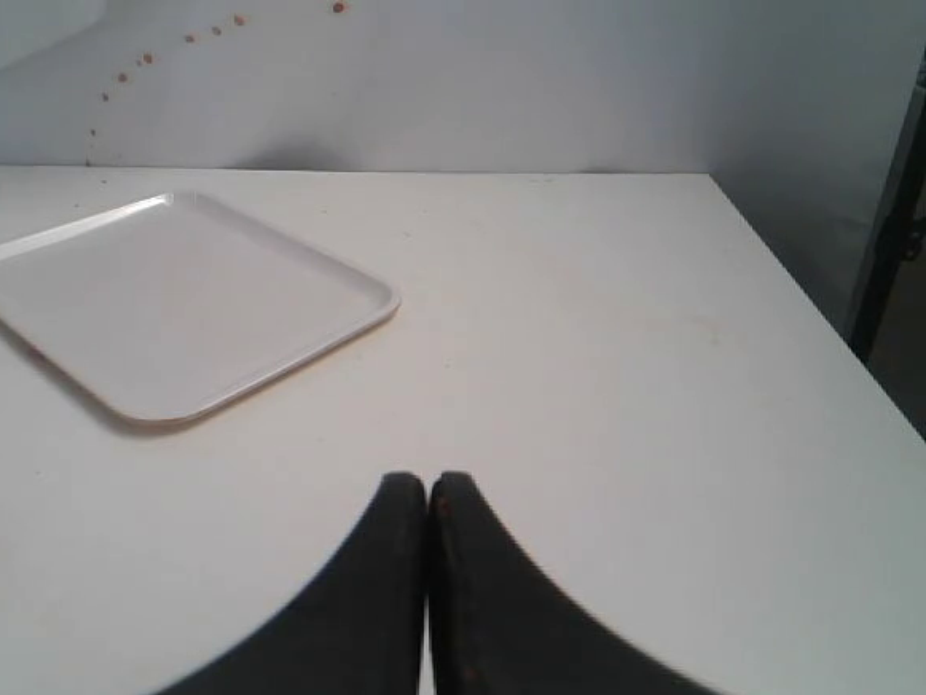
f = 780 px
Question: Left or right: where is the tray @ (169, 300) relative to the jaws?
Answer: left

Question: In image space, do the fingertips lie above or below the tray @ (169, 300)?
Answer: below

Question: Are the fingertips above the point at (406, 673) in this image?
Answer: yes

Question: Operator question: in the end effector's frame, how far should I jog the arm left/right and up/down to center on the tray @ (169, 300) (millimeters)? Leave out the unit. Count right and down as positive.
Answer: [-159, 77]

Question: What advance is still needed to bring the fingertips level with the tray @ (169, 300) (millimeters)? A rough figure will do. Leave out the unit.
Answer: 400

